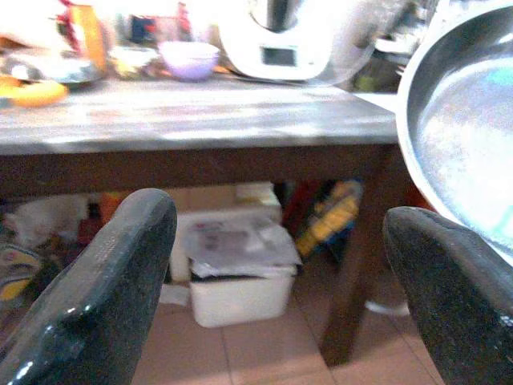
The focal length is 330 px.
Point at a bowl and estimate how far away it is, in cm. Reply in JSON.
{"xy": [200, 54], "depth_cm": 76.8}
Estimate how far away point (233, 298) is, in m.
0.954
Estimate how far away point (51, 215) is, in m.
1.022
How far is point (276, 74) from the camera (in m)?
0.834
